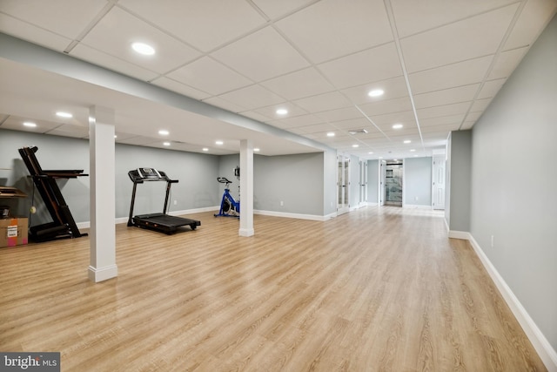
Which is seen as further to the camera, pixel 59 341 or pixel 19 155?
pixel 19 155

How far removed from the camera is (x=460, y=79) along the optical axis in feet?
8.32

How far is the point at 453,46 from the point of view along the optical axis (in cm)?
192

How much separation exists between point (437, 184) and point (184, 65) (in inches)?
415

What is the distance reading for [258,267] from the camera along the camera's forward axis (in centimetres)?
330

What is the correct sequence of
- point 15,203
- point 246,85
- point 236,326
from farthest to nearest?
point 15,203 → point 246,85 → point 236,326

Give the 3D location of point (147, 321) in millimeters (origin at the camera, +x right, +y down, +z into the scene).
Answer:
(-1140, 1181, 2027)

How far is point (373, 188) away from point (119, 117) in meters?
11.4

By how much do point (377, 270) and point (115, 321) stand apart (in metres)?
3.04

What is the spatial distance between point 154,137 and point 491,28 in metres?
5.71

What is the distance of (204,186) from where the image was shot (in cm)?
924

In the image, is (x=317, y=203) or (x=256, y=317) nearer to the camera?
(x=256, y=317)

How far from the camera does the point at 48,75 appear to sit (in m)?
2.08

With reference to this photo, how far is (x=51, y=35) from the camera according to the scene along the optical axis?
71.2 inches

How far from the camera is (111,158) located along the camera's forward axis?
113 inches

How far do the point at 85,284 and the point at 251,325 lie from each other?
2.16m

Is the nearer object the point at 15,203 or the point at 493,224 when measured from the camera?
the point at 493,224

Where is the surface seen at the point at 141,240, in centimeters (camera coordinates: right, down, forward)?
(-283, 112, 482)

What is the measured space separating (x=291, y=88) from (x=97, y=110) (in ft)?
7.68

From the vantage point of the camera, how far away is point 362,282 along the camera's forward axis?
9.30ft

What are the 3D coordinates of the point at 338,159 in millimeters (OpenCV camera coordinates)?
(2221, -959, 8555)

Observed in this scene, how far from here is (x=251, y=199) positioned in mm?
5211

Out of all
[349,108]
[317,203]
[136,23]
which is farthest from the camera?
[317,203]
